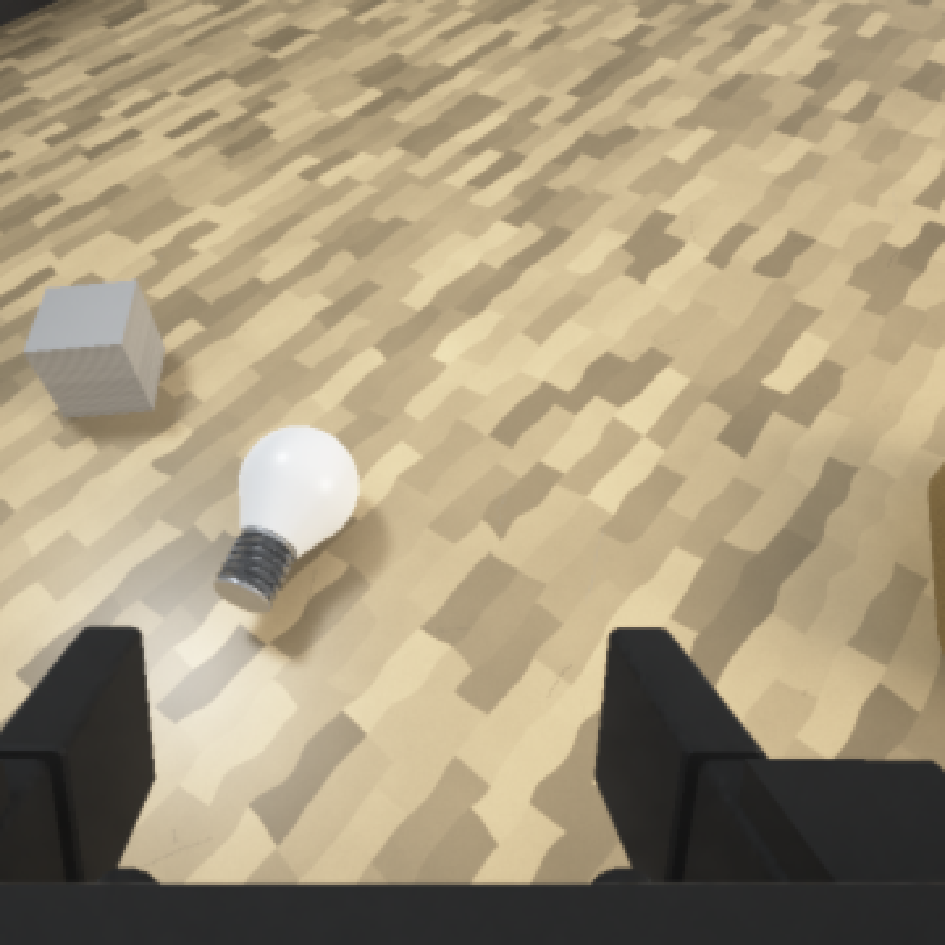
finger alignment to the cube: 8.9 cm to the left and 3.5 cm up.
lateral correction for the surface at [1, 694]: Left.
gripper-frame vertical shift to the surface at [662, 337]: 3.6 cm up.
